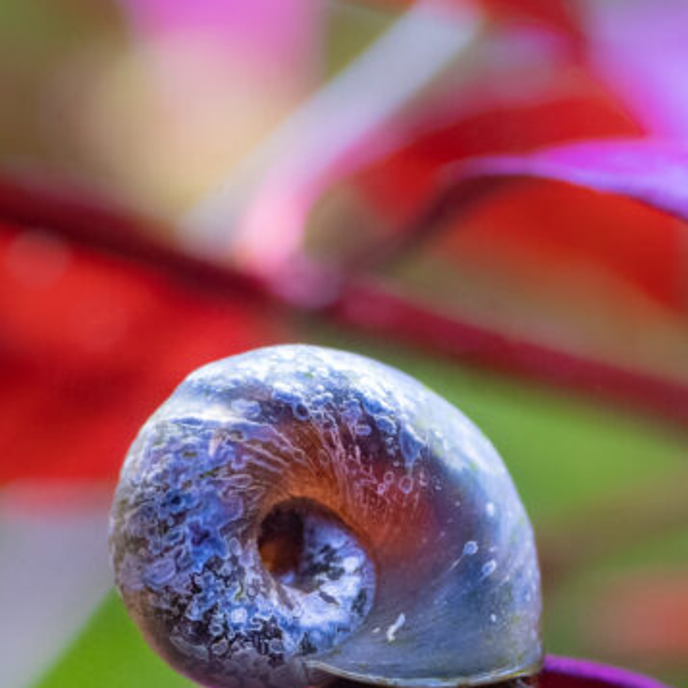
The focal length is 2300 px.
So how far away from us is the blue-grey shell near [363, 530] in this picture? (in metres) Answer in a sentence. The blue-grey shell near [363, 530] sits about 0.08m away.
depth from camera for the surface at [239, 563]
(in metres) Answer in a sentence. It's 0.07m away.
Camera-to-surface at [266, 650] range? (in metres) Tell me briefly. Looks like 0.07m.
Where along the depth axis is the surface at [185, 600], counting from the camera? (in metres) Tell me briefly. Roughly 0.07m.
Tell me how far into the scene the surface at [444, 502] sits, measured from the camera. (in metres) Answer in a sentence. The camera is 0.08m from the surface at [444, 502].
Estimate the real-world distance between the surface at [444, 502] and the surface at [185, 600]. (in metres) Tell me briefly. About 0.01m, straight-line.
